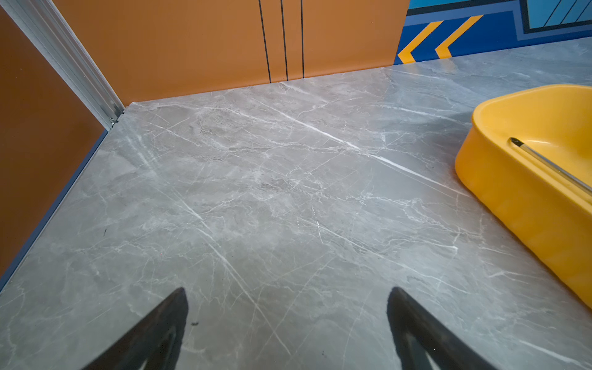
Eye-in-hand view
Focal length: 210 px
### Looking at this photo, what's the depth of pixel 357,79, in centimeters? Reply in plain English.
About 40.0 centimeters from the camera.

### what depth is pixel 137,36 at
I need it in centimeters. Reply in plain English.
Roughly 36.5 centimeters.

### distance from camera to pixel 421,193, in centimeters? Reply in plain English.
The camera is 22.9 centimeters from pixel 421,193.

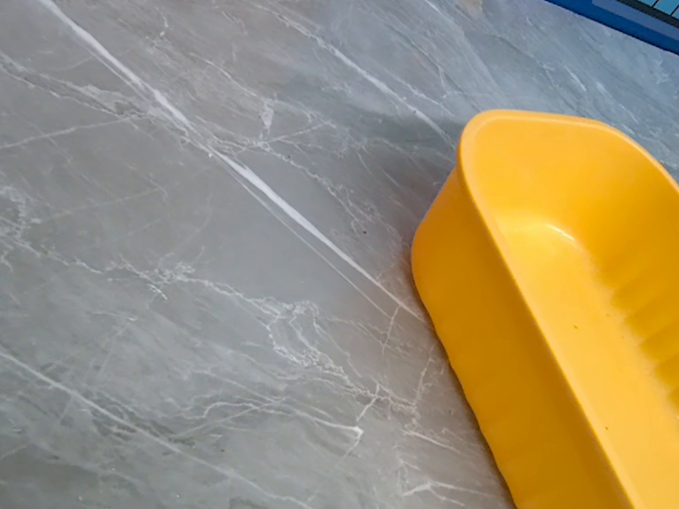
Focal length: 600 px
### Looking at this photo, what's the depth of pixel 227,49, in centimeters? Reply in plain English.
About 31.7 centimeters from the camera.

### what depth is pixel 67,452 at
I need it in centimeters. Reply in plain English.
Roughly 18.0 centimeters.

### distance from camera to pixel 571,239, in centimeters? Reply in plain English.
The camera is 34.7 centimeters from pixel 571,239.

